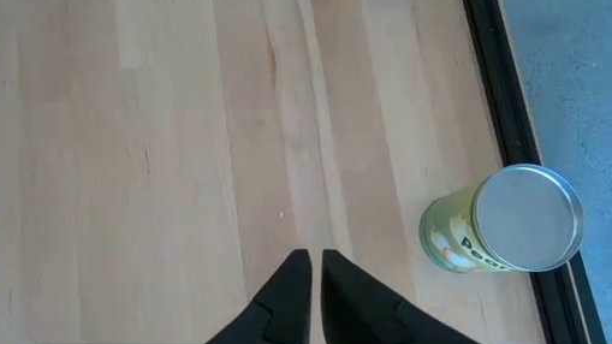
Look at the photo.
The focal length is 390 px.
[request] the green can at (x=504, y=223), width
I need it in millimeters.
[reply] 65 millimeters
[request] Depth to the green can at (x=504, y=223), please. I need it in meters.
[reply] 0.243 meters
